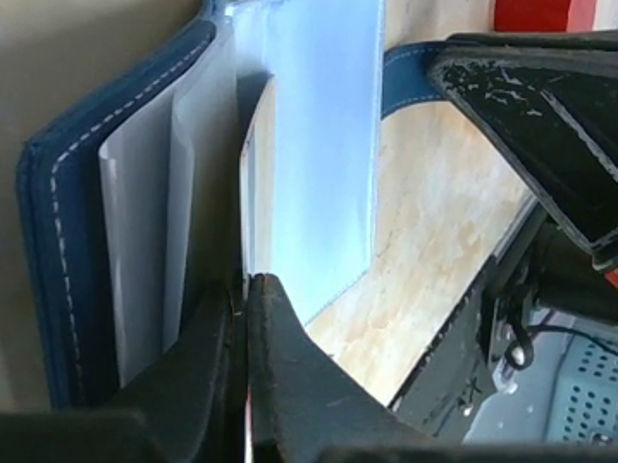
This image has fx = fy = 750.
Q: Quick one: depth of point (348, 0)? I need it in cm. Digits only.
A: 18.6
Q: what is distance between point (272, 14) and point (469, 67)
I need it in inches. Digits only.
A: 3.9
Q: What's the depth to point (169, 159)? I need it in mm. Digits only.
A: 137
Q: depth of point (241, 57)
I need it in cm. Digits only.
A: 15.8
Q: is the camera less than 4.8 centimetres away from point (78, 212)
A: no
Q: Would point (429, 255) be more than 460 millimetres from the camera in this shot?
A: no
